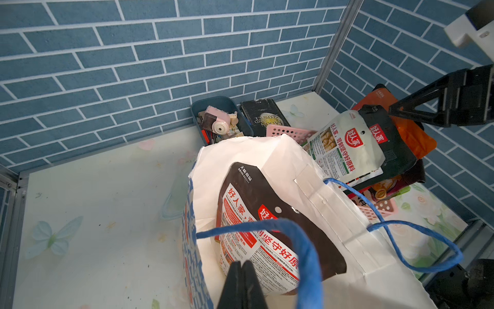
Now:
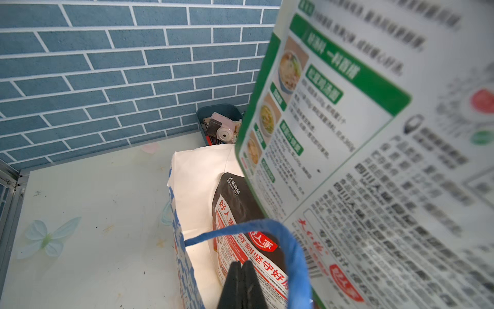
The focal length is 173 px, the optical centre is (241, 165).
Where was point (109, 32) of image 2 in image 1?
[97, 28]
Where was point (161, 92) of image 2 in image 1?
[154, 87]
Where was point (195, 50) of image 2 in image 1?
[186, 43]
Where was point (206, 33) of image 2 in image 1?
[196, 24]
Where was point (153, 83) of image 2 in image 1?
[145, 79]
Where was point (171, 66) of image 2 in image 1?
[163, 60]
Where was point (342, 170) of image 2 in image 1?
moved
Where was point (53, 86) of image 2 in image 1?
[44, 87]
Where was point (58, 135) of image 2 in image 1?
[54, 136]
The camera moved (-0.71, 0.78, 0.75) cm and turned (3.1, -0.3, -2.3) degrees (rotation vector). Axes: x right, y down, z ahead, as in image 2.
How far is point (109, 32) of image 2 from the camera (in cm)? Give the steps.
In image 1: (97, 28)
Lens distortion: small, but non-square pixels can throw off triangulation
Depth ~ 38.4 cm
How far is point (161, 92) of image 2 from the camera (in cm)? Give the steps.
In image 1: (154, 87)
Lens distortion: small
With the camera's turn undone = (154, 87) rotated by (-3.1, 0.3, 2.3) degrees = (160, 95)
Parallax in y = 95 - 92 = 3 px, too small to triangulate
Depth ~ 52.3 cm
